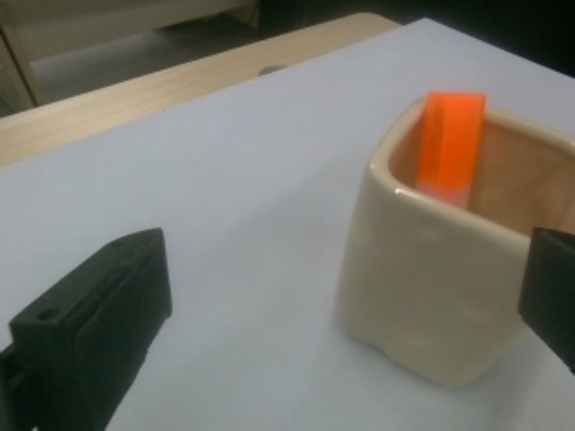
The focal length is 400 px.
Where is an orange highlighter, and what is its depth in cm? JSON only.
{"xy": [452, 123], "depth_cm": 16.8}
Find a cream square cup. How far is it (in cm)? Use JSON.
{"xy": [436, 255], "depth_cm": 14.1}
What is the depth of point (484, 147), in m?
0.185
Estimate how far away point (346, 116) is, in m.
0.362
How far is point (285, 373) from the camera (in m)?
0.198
